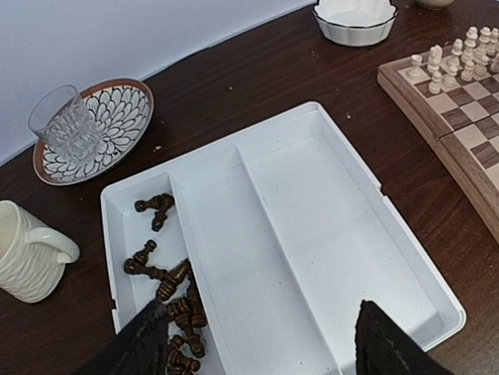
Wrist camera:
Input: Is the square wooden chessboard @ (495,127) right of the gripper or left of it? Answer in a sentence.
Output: The square wooden chessboard is positioned to the gripper's right.
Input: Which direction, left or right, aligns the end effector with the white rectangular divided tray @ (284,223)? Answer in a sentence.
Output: With respect to the fingers, the white rectangular divided tray is located on the right.
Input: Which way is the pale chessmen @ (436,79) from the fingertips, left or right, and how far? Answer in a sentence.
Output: The left/right displacement of the pale chessmen @ (436,79) relative to the tool tip is 21.2 cm right.
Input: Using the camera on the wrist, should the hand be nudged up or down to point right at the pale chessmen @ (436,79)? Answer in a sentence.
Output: Going by the hand-eye camera, the hand must shift toward the pale chessmen @ (436,79) up.
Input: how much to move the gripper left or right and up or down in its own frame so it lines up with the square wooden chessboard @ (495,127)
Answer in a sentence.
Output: The alignment correction needed for the square wooden chessboard @ (495,127) in the gripper's frame is 27.3 cm right and 2.6 cm down.
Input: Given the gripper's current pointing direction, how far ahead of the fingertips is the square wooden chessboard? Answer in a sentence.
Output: To be level with the square wooden chessboard, the gripper must still advance 24.4 cm.
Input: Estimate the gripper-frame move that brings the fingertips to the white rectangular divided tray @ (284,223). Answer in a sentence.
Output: The TCP reaches the white rectangular divided tray @ (284,223) after a tool-frame translation of 2.2 cm right, 11.8 cm down and 20.4 cm forward.
